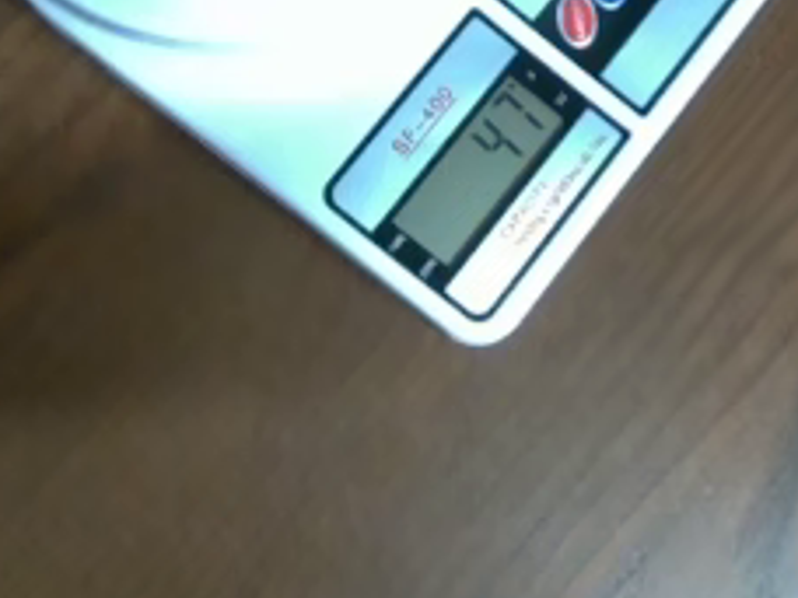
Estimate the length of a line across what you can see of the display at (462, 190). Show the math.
Real span ≈ 5.1 cm
Opposite edges: (421, 242), (537, 98)
Span in the image = √((537 − 421)² + (242 − 98)²) = 185 px
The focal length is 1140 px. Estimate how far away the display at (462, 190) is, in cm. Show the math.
Distance from the camera = focal length × real span ÷ span in the image = 1140 × 5.1 ÷ 185 = 31.4 cm
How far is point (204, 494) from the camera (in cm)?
30.4
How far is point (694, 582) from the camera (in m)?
0.305
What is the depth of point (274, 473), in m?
0.306
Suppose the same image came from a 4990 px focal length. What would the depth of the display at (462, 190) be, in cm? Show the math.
Distance from the camera = focal length × real span ÷ span in the image = 4990 × 5.1 ÷ 185 = 137.6 cm
